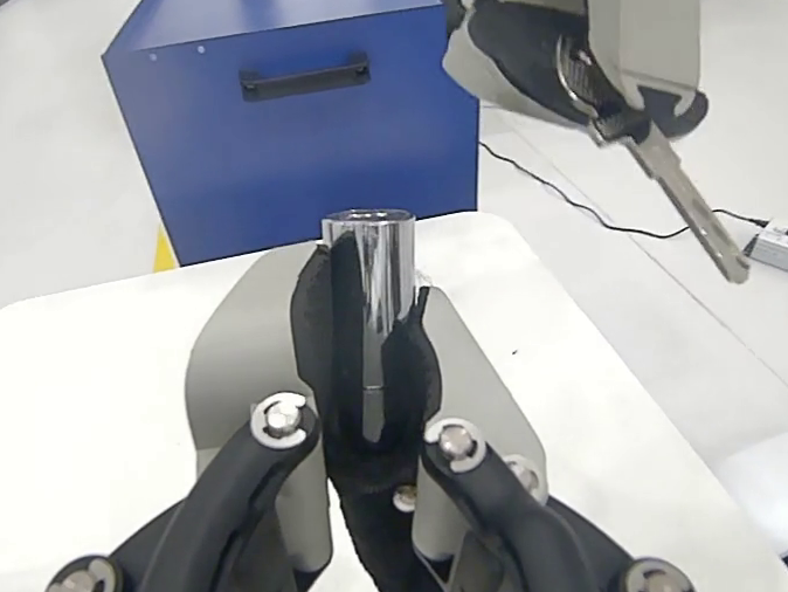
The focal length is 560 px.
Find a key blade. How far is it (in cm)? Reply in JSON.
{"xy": [690, 202], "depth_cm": 11.3}
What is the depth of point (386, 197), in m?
0.703
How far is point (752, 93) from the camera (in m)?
2.339
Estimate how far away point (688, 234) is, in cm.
163.0
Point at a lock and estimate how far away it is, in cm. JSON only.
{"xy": [366, 284], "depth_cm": 11.5}
